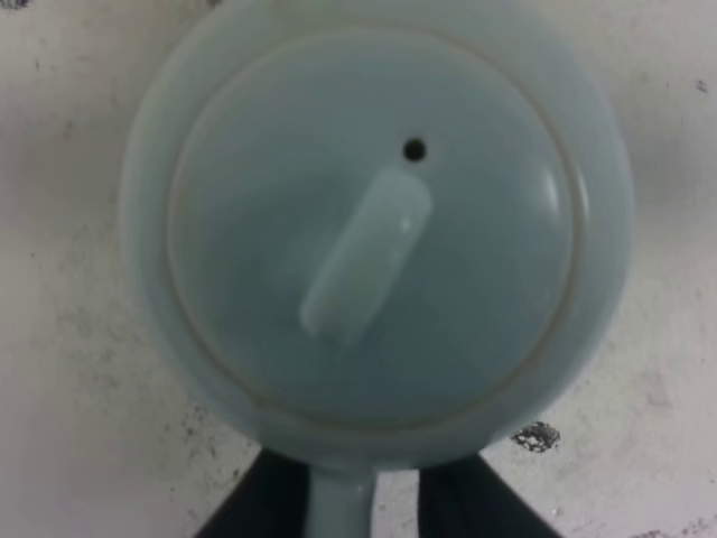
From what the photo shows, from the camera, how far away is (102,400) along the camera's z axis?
0.535ft

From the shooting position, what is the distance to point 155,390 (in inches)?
6.38

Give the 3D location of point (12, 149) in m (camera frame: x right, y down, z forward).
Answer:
(-0.078, -0.028, 0.153)

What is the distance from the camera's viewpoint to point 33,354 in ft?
0.530

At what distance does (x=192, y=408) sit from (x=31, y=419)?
3.9 centimetres

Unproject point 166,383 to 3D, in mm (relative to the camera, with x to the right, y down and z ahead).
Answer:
(-47, 26, 162)

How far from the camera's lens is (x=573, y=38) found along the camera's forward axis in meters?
0.143

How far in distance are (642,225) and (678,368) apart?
3.4 cm

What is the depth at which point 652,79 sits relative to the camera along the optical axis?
145mm

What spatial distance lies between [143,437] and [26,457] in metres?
0.030

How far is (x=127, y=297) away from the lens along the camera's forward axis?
15.8cm

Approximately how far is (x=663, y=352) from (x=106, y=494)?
0.447 ft

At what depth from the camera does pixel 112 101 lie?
0.492 ft

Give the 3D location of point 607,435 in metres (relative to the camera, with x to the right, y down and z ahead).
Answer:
(0.057, 0.038, 0.160)

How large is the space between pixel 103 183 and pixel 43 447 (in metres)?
0.066

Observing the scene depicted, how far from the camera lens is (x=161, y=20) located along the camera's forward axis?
146mm

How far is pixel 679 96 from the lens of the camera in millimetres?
145

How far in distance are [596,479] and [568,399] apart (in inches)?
0.83

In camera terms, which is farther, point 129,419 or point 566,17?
point 129,419
